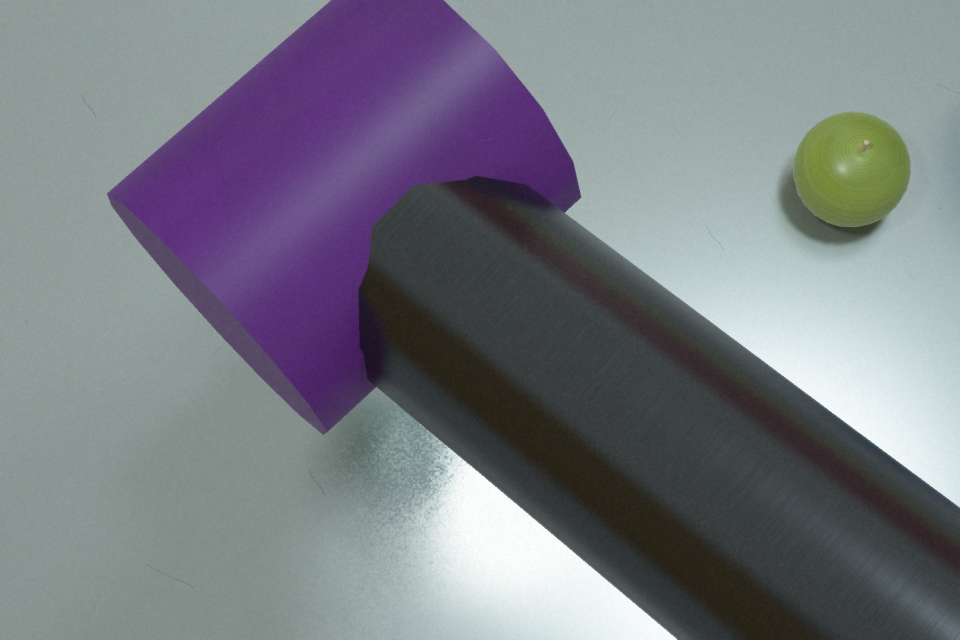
[request] Which lies at a shorter distance from the camera: the spot at pixel x=866, y=215 or the spot at pixel x=227, y=158?
[reply] the spot at pixel x=227, y=158
[request] The spot at pixel x=854, y=128 or the spot at pixel x=387, y=210, which one's closer?
[reply] the spot at pixel x=387, y=210
[request] State how much farther from the camera the spot at pixel x=902, y=150 is than the spot at pixel x=572, y=329.
[reply] 48.4 cm
[request] How far from the camera would you say the spot at pixel x=844, y=167 is?
[reply] 86.2 cm
[request] Report the point-to-point distance between the spot at pixel x=844, y=167 and the spot at pixel x=572, y=329.
[reply] 50.9 cm
